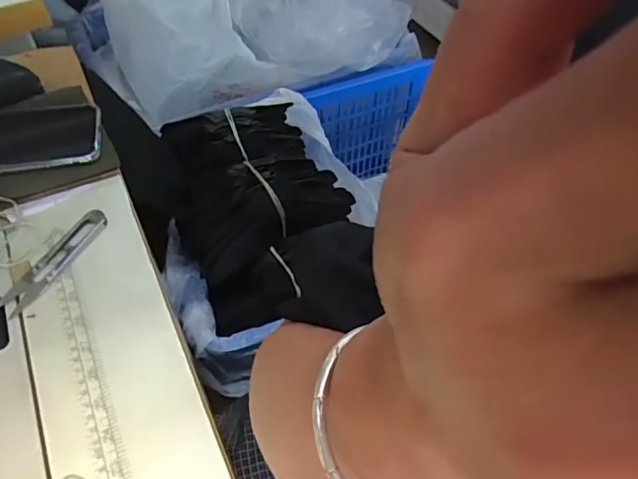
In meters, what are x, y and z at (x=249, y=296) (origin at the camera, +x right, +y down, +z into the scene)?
(-0.088, 0.072, 0.605)

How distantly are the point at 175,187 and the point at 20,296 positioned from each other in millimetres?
240

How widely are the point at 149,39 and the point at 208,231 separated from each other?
0.420 metres

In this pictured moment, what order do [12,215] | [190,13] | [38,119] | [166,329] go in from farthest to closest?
[190,13]
[38,119]
[12,215]
[166,329]

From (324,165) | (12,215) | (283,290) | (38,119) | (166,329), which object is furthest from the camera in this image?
(324,165)

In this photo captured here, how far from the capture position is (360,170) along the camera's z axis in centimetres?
107.6

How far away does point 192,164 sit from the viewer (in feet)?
2.154

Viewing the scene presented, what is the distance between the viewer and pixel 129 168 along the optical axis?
0.611 meters

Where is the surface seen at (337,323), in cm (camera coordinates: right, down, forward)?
(1.0, 4.4, 24.9)

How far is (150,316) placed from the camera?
1.336 feet

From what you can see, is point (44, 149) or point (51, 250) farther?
point (44, 149)

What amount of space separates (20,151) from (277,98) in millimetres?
410

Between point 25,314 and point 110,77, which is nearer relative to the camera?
point 25,314

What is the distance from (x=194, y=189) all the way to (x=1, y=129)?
0.208 m

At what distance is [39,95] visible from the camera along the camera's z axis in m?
0.525

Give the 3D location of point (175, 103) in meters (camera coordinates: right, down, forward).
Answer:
(-0.243, -0.230, 0.818)

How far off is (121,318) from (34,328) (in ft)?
0.223

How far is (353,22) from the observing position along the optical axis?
2.586 ft

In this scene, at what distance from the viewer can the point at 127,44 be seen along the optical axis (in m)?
0.844

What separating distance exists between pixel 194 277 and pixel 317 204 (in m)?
0.187

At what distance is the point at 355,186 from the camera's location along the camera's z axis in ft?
2.671

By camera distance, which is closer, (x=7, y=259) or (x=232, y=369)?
(x=7, y=259)

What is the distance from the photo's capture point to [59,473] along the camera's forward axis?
1.097 ft
